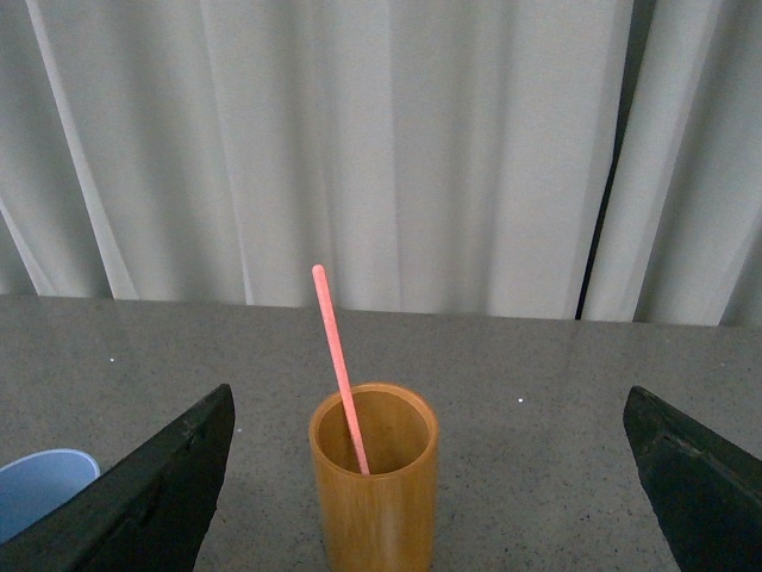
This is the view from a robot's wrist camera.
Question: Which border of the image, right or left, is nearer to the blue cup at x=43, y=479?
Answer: Left.

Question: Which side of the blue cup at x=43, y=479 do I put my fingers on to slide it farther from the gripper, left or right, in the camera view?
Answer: Right.

